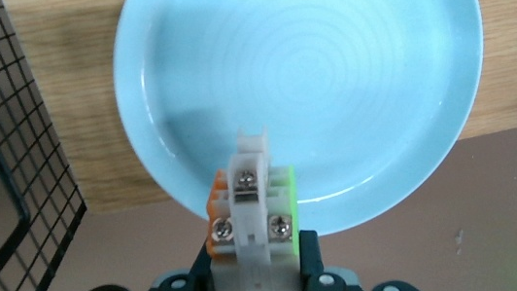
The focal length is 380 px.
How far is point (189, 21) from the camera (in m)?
0.183
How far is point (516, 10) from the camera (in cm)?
22.7
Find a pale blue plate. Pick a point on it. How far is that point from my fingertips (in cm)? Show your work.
Where the fingertips would meet: pixel (263, 252), depth ≈ 16.4 cm
Pale blue plate: pixel (306, 9), depth ≈ 19.5 cm
Forward = object depth - fingertip depth = 19.5 - 16.4 = 3.1 cm
Right of the fingertips ≈ 2.1 cm
Down from the fingertips ≈ -11.5 cm
Straight-line distance = √(forward² + right² + down²) = √(3.1² + 2.1² + (-11.5)²) = 12.1 cm
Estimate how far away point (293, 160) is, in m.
0.226
